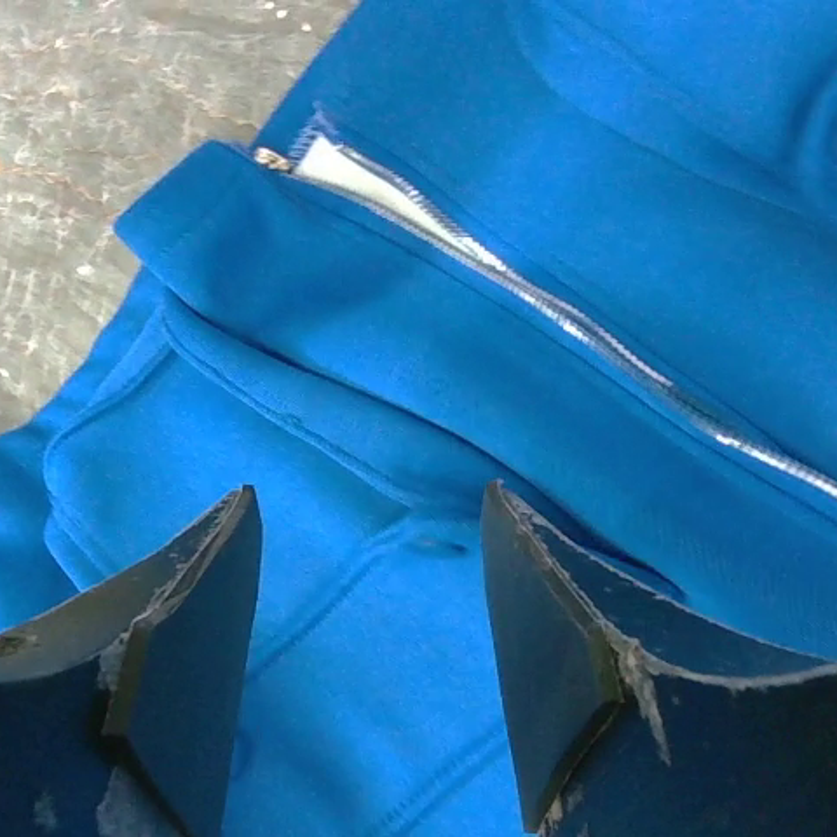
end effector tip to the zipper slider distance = 167mm
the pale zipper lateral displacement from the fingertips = right 29mm
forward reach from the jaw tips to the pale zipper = 110mm
